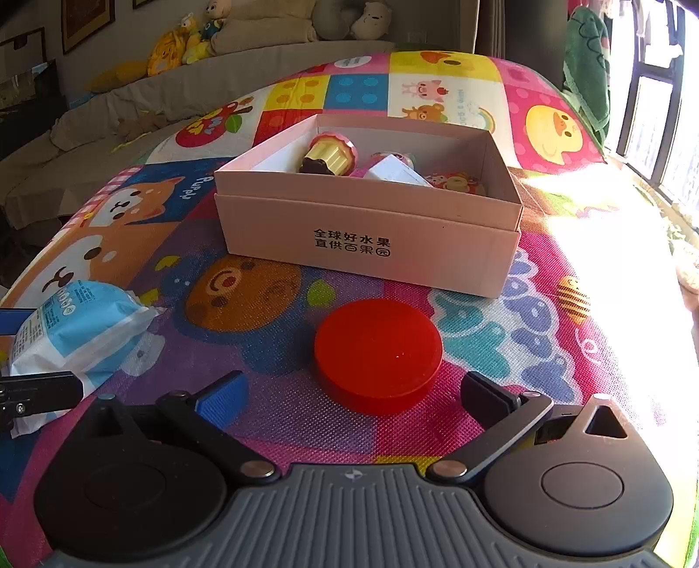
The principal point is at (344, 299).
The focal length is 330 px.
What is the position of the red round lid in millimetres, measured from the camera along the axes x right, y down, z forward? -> [12, 27, 154]
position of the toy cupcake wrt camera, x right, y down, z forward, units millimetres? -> [-23, -142, 304]
